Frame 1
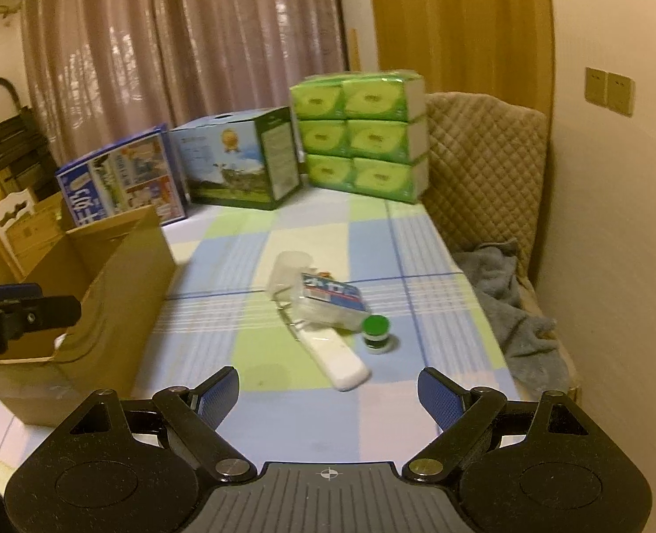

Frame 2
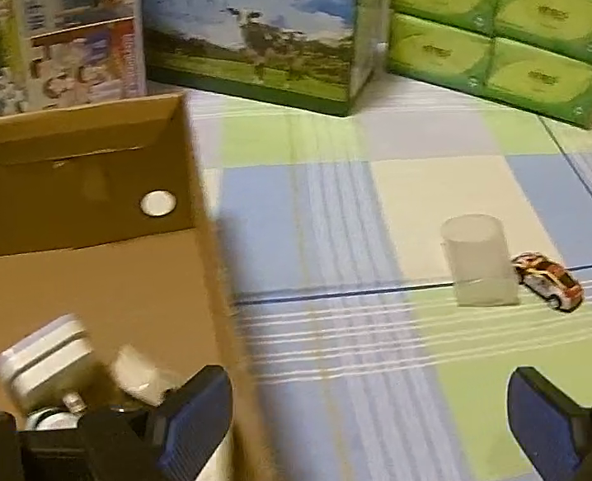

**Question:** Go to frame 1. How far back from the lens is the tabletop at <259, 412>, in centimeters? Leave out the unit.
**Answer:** 30.9

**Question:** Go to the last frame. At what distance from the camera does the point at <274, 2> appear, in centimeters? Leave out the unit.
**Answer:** 60.5

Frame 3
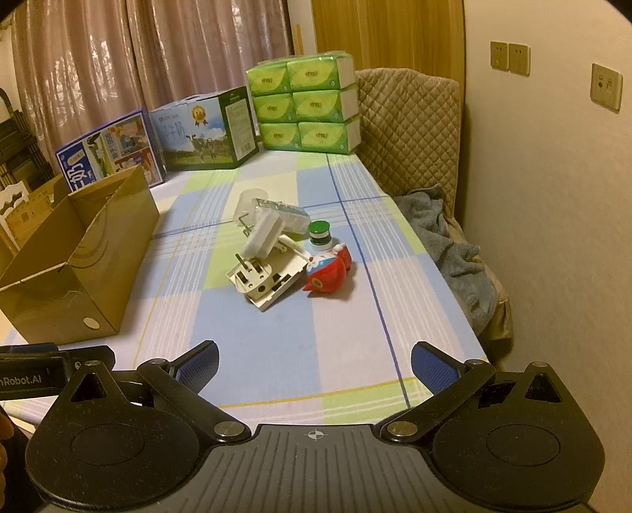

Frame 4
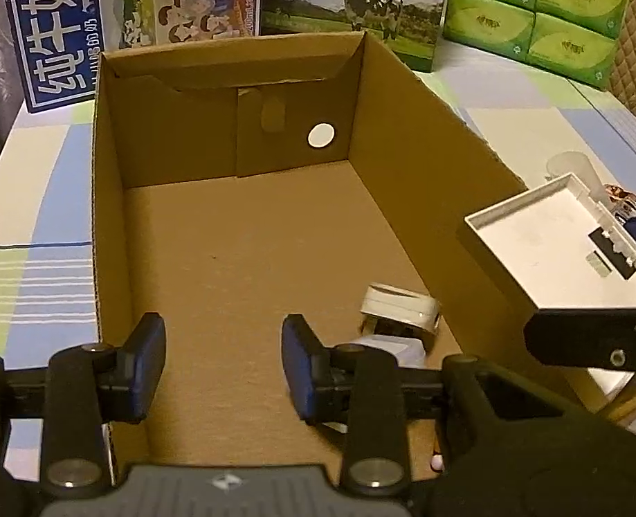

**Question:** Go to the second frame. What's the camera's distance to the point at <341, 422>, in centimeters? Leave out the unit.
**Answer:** 38.1

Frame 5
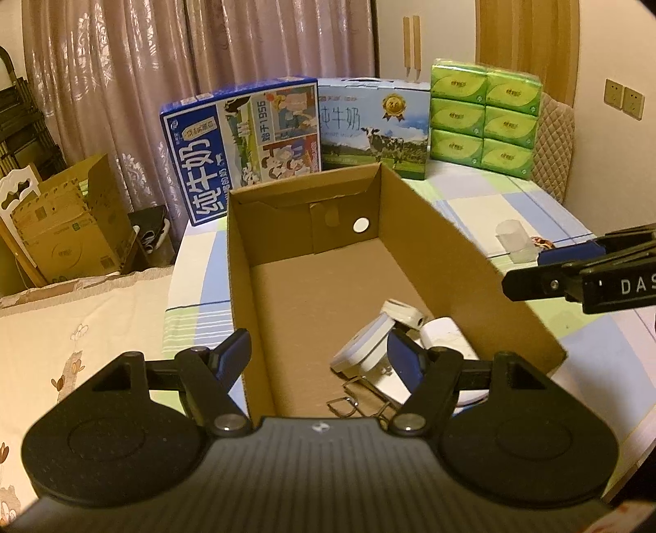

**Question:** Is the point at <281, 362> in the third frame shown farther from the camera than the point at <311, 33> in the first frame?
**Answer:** no

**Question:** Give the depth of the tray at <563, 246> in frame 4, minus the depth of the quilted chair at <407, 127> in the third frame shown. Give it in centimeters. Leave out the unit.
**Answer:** -60.0

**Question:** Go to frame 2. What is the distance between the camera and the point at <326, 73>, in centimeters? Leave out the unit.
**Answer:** 64.0

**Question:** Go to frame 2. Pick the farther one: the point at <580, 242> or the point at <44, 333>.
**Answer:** point at <580, 242>

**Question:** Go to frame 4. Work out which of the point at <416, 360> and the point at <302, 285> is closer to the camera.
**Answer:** point at <416, 360>

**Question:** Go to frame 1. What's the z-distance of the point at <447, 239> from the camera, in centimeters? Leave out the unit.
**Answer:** 85.1

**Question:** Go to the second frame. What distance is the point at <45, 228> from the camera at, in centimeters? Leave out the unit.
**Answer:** 47.9

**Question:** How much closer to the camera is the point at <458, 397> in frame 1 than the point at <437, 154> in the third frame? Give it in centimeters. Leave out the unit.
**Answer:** 76.4

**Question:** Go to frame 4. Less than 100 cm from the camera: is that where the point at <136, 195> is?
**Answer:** yes

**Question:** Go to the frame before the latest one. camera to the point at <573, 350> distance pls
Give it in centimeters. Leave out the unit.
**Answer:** 15.0

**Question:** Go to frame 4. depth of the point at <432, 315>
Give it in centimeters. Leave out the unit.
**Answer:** 31.4

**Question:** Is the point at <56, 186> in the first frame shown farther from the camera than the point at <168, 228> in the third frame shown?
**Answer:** yes

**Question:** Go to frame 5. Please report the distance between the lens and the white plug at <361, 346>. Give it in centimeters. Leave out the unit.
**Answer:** 26.5

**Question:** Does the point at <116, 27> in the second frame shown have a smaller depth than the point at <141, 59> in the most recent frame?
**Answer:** yes

